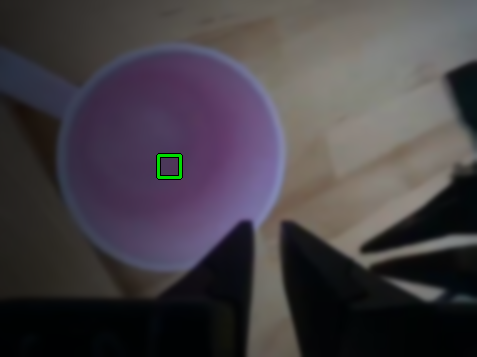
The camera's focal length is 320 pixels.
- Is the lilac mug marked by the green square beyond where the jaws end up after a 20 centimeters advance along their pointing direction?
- No
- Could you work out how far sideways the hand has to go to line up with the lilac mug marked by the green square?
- 5.2 centimeters to the left
